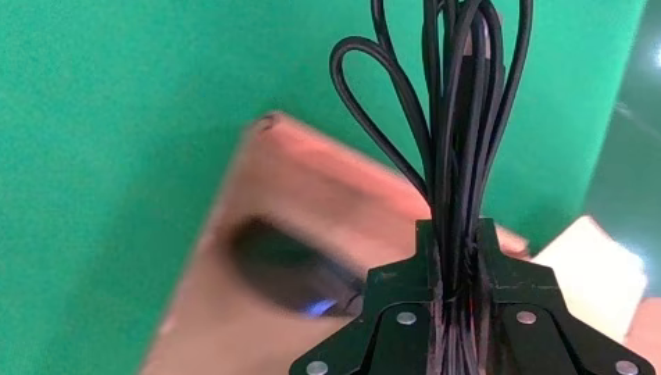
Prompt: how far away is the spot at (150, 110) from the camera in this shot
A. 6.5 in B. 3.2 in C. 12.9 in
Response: C. 12.9 in

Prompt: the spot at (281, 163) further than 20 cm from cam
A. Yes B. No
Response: A. Yes

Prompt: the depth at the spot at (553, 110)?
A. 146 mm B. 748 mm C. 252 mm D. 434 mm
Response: D. 434 mm

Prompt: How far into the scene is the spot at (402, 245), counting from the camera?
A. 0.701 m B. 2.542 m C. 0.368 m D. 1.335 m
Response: C. 0.368 m

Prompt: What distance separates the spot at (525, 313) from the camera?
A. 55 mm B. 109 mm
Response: B. 109 mm

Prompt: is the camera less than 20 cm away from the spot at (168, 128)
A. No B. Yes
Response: A. No

